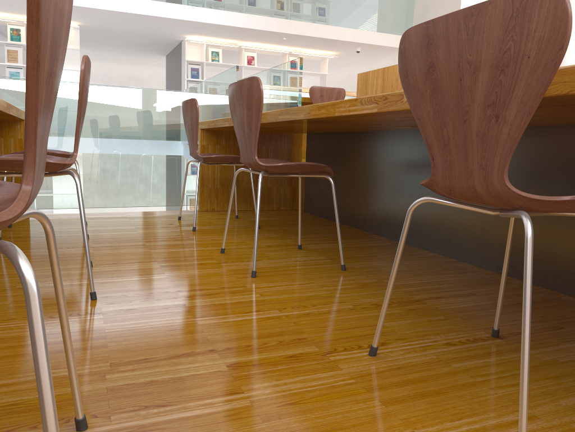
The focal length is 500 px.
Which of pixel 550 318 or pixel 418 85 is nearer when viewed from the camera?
pixel 418 85

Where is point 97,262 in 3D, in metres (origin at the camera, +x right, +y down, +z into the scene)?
(-0.72, 0.18, 1.89)

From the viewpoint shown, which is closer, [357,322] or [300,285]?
[357,322]

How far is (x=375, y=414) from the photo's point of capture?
0.87 m

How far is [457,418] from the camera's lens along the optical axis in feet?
2.83

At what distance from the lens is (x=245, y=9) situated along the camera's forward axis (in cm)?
809

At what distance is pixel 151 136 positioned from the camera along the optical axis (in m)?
3.25

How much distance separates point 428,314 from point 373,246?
0.99 metres

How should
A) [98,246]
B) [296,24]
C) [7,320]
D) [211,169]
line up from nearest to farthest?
[7,320], [98,246], [211,169], [296,24]

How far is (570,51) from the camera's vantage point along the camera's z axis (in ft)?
14.8

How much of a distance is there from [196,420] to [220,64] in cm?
896

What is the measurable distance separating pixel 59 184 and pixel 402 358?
259cm

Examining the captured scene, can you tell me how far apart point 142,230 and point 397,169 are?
1346 millimetres

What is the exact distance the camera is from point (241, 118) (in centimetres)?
185

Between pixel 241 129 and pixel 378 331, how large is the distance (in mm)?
1042

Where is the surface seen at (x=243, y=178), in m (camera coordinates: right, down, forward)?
(-0.31, -0.27, 3.50)

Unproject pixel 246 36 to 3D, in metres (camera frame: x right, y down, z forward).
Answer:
(-0.72, -3.11, 8.63)

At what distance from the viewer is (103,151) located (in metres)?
3.13

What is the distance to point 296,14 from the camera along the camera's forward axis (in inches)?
332

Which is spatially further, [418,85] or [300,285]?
[300,285]

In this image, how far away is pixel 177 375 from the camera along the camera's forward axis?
988 millimetres

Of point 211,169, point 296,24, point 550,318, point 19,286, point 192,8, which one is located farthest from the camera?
point 296,24

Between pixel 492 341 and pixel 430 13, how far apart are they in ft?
29.0
